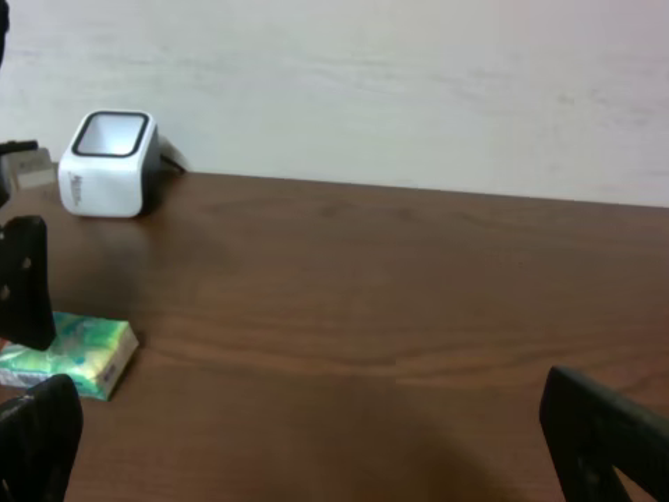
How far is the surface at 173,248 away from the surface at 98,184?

Around 113 mm, point to point.

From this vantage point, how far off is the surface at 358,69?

522 mm from the camera.

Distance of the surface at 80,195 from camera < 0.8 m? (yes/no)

yes

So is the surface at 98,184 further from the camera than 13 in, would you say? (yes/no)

yes

